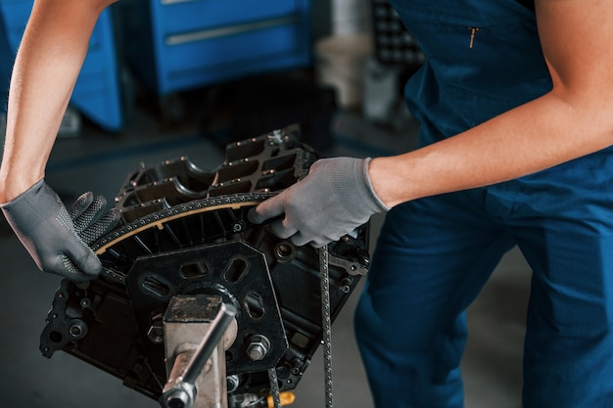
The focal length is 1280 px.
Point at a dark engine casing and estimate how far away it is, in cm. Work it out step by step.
Position in the image: (205, 261)
Opposite edges: (43, 335), (366, 226)
Size in the image = sqrt((366 - 43)**2 + (335 - 226)**2) = 341 px
Physical size ~ 45.8 cm
Depth = focal length * physical size / size in the image = 1280 * 45.8 / 341 = 171.9 cm
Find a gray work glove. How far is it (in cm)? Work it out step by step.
Position in the image: (322, 203)
Opposite edges: (252, 221), (370, 184)
Size in the image = sqrt((370 - 252)**2 + (221 - 184)**2) = 124 px
Physical size ~ 15.9 cm
Depth = focal length * physical size / size in the image = 1280 * 15.9 / 124 = 164.1 cm
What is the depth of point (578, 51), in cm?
147.5
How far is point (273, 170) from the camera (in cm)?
174.9
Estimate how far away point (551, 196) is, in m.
1.71
